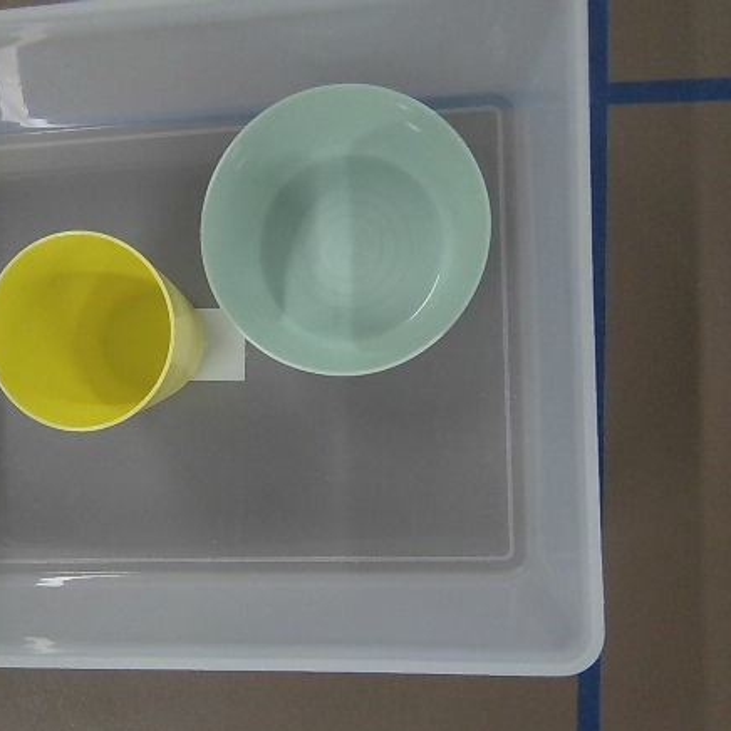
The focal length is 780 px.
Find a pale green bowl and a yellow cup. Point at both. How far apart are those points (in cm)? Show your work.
Pale green bowl: at (347, 213), depth: about 36.3 cm
Yellow cup: at (94, 339), depth: about 36.8 cm
Difference across the image: about 13.3 cm
Depth difference = 36.8 - 36.3 = 0.5 cm
Straight-line distance = sqrt(difference across the image^2 + depth difference^2) = sqrt(13.3^2 + 0.5^2) = 13.3 cm
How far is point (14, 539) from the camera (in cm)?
39.2
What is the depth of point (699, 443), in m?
0.35
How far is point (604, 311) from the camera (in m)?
0.35
